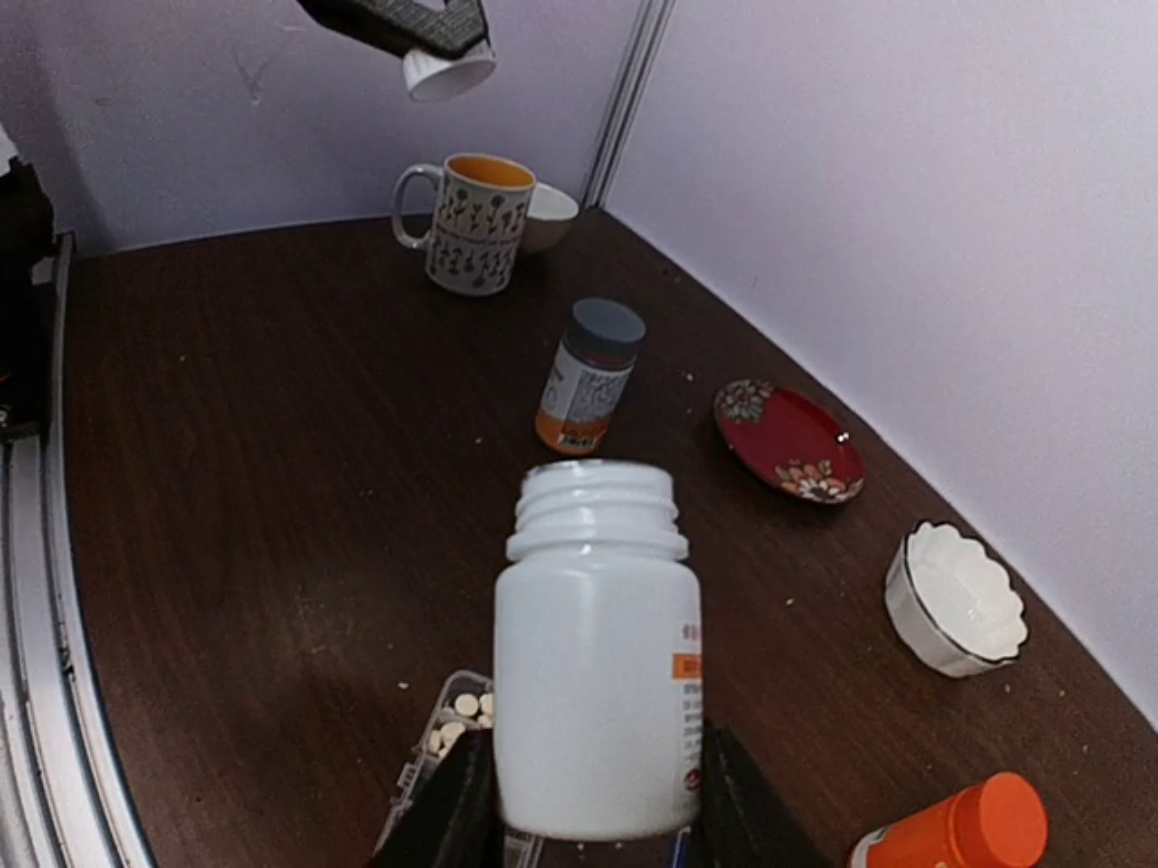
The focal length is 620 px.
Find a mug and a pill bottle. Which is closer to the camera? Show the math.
Mug: pixel (473, 239), depth ~ 53.1 cm
Pill bottle: pixel (597, 601), depth ~ 8.2 cm
Compare the depths: 8.2 < 53.1
Closer: pill bottle
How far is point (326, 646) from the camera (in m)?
0.290
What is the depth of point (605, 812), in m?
0.070
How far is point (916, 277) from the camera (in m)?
0.576
